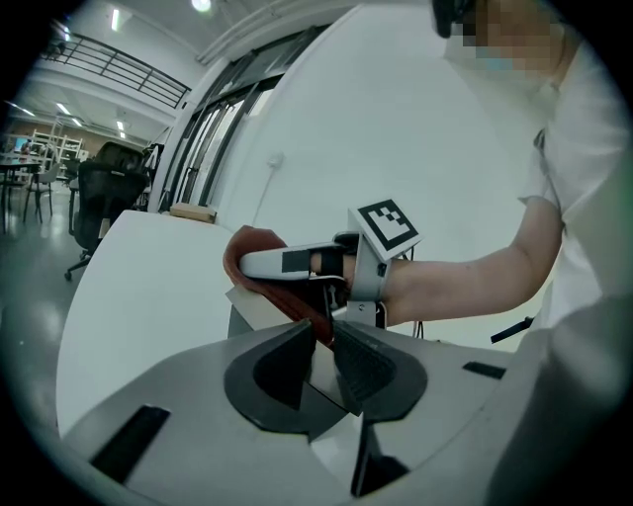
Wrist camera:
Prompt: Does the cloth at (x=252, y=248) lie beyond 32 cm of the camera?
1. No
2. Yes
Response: 1. No

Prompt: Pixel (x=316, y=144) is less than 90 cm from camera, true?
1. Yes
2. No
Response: 1. Yes

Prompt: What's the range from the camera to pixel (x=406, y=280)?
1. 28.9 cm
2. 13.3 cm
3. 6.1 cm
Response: 2. 13.3 cm

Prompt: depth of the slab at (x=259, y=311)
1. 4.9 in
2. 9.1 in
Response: 1. 4.9 in

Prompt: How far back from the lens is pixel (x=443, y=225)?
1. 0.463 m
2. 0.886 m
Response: 1. 0.463 m

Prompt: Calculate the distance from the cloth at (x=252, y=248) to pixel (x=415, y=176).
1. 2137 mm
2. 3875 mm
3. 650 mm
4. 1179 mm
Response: 3. 650 mm

